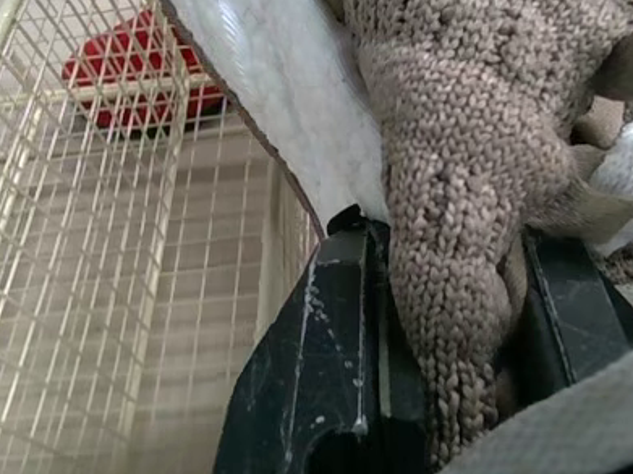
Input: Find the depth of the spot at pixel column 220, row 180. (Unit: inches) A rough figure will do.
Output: 12in
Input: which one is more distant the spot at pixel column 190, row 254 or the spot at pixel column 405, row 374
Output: the spot at pixel column 190, row 254
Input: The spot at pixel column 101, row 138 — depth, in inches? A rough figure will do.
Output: 13in
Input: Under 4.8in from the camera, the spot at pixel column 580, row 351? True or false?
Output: true
